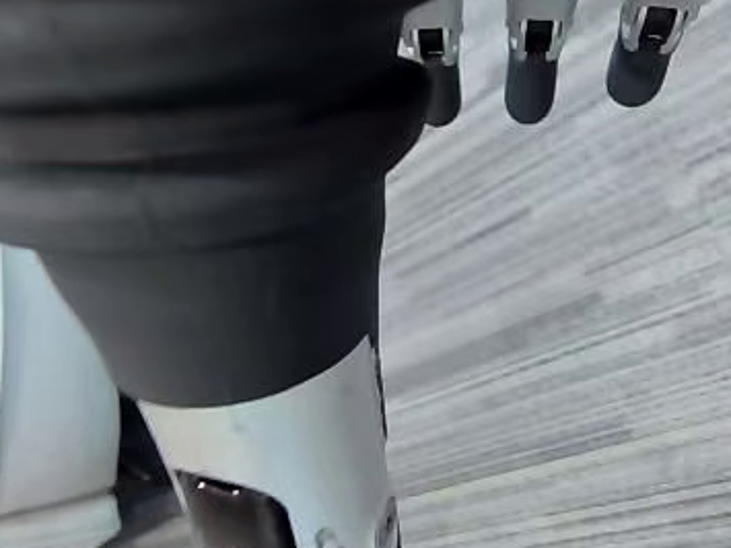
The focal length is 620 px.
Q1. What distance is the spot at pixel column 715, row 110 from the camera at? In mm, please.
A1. About 544 mm.

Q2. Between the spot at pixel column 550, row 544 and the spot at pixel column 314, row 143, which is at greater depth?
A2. The spot at pixel column 550, row 544.

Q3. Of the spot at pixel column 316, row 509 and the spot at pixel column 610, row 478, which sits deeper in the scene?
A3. The spot at pixel column 610, row 478.

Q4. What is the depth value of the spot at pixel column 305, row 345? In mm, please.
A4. About 69 mm.

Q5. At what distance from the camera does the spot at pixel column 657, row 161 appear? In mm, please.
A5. About 578 mm.

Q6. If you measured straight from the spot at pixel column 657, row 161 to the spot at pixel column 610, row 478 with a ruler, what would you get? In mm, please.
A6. About 308 mm.

